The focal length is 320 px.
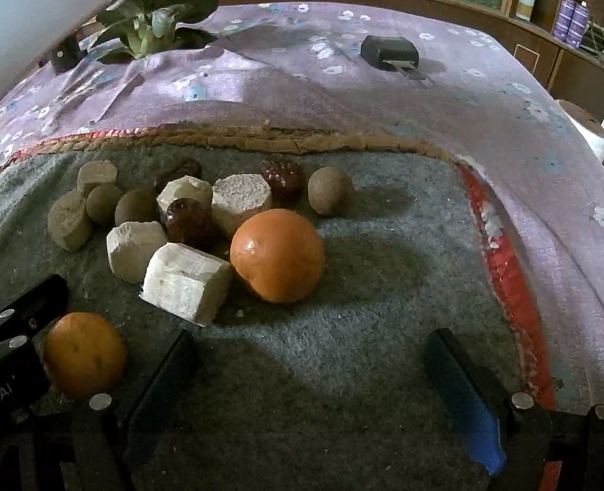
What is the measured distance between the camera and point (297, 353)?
0.11 metres

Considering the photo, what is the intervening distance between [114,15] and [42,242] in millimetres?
300

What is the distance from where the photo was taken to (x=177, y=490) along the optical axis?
0.08m

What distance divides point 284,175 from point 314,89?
99 millimetres

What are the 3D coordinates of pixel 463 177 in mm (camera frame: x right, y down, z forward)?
(85, -36, 153)

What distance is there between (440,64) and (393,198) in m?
0.25

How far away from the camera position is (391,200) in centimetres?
15.5

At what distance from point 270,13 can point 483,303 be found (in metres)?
0.52

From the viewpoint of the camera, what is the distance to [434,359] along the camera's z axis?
0.10 meters

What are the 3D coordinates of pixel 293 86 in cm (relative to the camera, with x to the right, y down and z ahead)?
(-0.6, -11.3, 20.9)

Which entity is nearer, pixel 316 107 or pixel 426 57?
pixel 316 107

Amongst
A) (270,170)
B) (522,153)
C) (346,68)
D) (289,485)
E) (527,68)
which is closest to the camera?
(289,485)

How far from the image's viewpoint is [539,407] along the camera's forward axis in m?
0.06

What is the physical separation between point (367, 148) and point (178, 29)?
322 mm

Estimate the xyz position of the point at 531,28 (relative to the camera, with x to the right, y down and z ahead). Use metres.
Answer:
(0.876, -0.839, 0.786)

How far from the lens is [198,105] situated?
0.692 feet

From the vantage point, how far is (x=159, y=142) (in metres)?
0.18

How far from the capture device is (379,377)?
105 millimetres

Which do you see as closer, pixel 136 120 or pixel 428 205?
pixel 428 205

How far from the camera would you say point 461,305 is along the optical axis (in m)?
0.12

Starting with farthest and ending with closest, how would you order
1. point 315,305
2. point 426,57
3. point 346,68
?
point 426,57, point 346,68, point 315,305

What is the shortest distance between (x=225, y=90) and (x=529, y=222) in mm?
230

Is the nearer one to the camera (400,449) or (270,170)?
(400,449)
